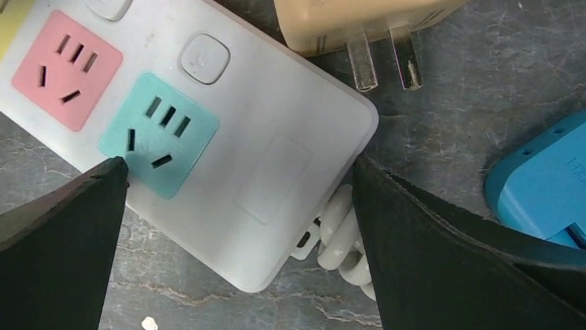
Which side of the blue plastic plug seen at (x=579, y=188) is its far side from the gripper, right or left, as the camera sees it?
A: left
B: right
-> B: right
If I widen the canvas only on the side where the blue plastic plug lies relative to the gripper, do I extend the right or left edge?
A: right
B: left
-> A: right
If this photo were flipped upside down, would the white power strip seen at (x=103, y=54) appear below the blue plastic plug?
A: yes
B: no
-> A: yes
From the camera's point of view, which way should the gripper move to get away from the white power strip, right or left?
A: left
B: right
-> B: right
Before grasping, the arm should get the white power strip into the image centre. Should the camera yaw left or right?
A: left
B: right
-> A: left
